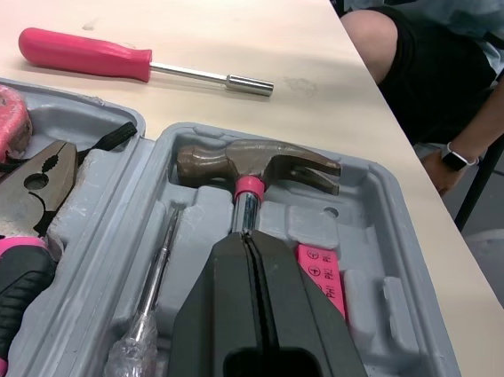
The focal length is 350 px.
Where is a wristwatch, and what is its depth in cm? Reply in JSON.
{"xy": [455, 158], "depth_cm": 82.8}
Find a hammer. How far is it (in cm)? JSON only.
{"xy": [255, 167], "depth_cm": 15.8}
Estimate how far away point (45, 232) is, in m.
0.12
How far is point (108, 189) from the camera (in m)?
0.14
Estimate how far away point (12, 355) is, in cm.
9.3
